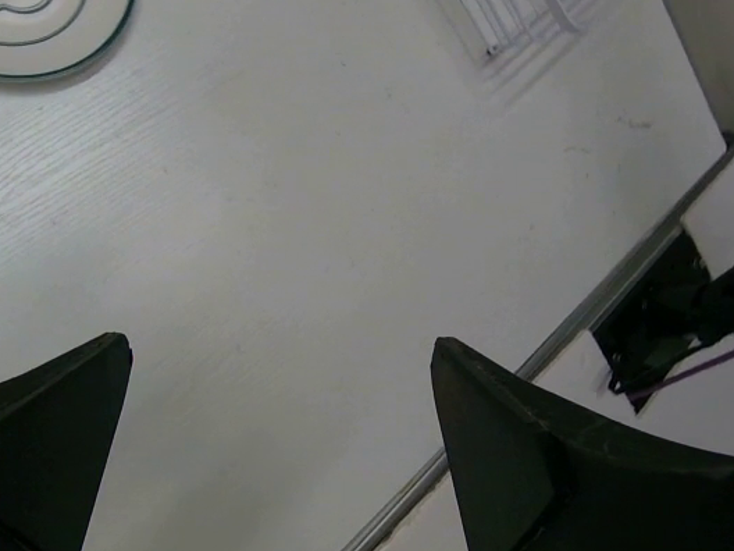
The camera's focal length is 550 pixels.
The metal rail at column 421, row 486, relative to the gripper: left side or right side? Right
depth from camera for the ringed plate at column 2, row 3 37.9 centimetres
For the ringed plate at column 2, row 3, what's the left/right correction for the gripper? Left 20.4 centimetres
